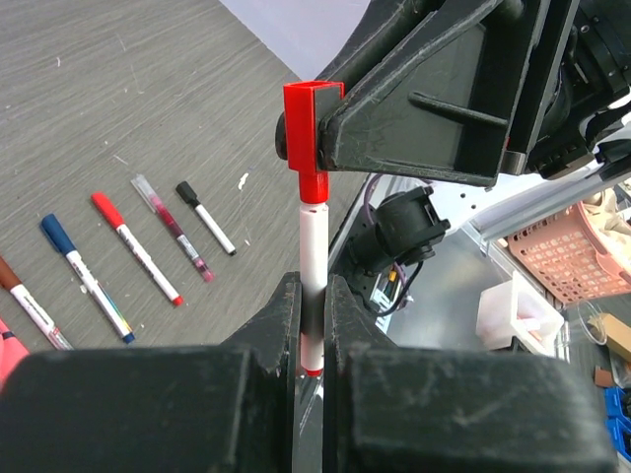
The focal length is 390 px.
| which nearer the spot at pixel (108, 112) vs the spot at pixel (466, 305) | The spot at pixel (108, 112). |
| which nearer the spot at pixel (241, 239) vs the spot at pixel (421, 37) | The spot at pixel (421, 37). |
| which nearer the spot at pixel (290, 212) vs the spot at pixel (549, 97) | The spot at pixel (549, 97). |
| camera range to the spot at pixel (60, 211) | 0.37 metres. |
